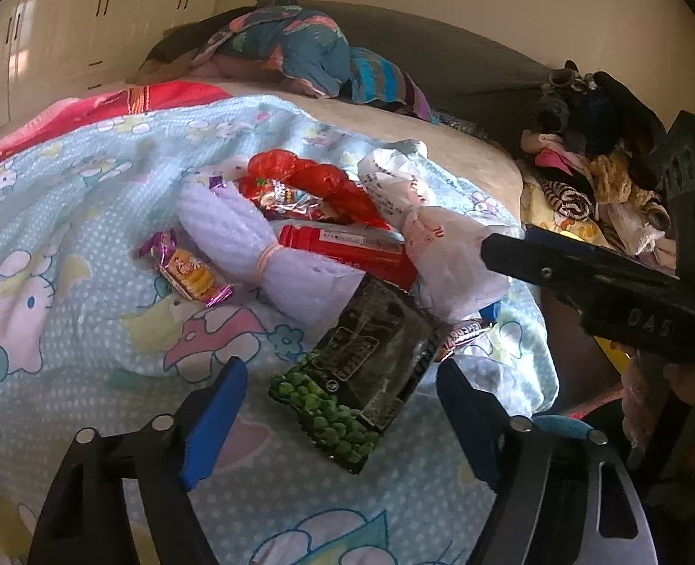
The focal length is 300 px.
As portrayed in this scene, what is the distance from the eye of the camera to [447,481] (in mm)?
104

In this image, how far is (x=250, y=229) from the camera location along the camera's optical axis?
16.3 cm

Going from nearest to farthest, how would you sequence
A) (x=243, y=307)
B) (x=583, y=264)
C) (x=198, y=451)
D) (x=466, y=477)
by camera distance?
(x=198, y=451)
(x=583, y=264)
(x=466, y=477)
(x=243, y=307)

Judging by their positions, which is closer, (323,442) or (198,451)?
(198,451)

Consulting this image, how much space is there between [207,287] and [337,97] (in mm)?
1095

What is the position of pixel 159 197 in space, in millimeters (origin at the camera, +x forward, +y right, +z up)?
(223, -170, 78)

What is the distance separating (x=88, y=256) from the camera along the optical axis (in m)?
0.132

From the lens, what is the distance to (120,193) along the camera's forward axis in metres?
0.177

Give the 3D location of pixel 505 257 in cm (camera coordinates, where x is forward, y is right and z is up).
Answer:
(12.3, 7.3, 1.1)

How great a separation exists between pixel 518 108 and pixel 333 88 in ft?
3.247

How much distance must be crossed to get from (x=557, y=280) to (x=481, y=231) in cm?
7.8

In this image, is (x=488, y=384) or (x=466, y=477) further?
(x=488, y=384)

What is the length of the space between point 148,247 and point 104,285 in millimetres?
43

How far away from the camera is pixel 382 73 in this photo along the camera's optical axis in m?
0.954

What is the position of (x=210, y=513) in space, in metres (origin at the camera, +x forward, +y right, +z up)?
(0.077, -0.051, -0.086)

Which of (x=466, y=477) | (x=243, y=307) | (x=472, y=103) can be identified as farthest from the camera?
(x=472, y=103)

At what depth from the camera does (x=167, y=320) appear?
0.139 meters

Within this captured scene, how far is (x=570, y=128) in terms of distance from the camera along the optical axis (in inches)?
30.15

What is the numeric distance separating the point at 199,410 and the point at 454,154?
0.814m

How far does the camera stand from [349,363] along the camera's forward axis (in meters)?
0.109

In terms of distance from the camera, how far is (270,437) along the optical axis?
0.102 meters

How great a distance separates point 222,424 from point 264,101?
587 mm

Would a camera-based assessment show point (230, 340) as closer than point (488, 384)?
Yes
